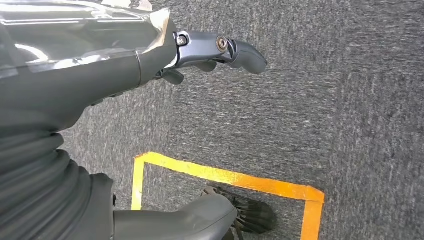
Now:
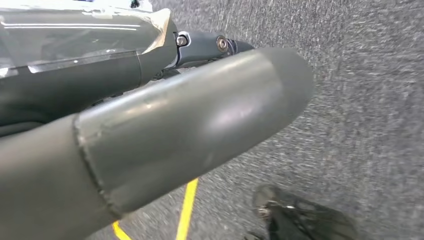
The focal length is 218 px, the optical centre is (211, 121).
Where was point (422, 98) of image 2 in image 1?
[281, 120]
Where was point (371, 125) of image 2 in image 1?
[252, 138]
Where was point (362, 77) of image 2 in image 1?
[246, 102]
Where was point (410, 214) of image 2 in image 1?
[273, 198]
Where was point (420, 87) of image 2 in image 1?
[280, 113]
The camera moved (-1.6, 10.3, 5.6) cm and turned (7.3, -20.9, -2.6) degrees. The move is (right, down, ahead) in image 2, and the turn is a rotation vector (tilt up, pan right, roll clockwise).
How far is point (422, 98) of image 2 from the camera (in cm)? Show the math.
Same point in image 1: (281, 120)
Lens distortion: small
Without the rotation = (281, 120) rotated by (-7.3, 20.9, 2.6) degrees = (386, 157)
Parallax in y = 157 - 98 = 59 px
Pixels from centre = 157 - 121 = 36 px
Depth = (focal length * move down - pixels from centre * move ahead) / parallax = (218 * 10.3 - 36 * 5.6) / 59 = (2245.4 - 201.6) / 59 = 2043.8 / 59 = 34.6 cm
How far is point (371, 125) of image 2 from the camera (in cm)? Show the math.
Same point in image 1: (252, 138)
Lens distortion: small
Without the rotation = (252, 138) rotated by (-7.3, 20.9, 2.6) degrees = (345, 176)
Parallax in y = 176 - 125 = 51 px
Pixels from centre = 176 - 121 = 55 px
Depth = (focal length * move down - pixels from centre * move ahead) / parallax = (218 * 10.3 - 55 * 5.6) / 51 = (2245.4 - 308) / 51 = 1937.4 / 51 = 38.0 cm
